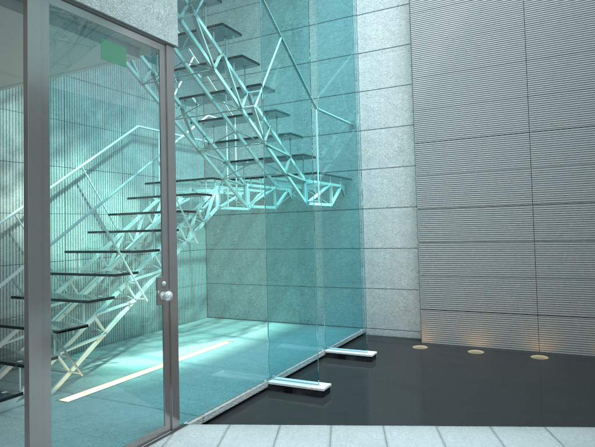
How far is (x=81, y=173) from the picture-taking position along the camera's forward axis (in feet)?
7.39

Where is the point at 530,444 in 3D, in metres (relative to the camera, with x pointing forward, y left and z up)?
(2.40, -1.09, -1.11)

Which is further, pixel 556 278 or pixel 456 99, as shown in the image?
pixel 456 99

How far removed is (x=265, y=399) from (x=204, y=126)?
5.82 ft

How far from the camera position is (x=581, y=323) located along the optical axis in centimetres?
421

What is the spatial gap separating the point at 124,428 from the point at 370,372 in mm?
2004

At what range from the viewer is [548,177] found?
4336mm

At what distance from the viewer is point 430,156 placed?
4806mm

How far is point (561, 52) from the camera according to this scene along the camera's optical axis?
4322 millimetres

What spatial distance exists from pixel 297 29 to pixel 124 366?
2399 mm

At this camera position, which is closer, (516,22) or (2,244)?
(2,244)

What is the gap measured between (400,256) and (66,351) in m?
3.55

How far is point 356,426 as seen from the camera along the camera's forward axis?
2683 millimetres

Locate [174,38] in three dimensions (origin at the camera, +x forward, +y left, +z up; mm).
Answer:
(2793, 670, 907)

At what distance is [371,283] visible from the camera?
522cm

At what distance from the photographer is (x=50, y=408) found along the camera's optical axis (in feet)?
6.79

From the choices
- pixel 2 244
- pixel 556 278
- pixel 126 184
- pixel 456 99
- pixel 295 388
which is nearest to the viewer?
pixel 126 184

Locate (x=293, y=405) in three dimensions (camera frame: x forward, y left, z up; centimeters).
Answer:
(319, 2, -124)

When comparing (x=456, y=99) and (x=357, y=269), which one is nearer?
(x=357, y=269)

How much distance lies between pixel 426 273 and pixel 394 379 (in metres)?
1.38

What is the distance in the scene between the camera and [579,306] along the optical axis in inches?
166

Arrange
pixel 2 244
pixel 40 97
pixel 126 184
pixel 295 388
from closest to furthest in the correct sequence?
pixel 40 97 → pixel 126 184 → pixel 295 388 → pixel 2 244

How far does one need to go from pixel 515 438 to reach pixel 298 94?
2.38m
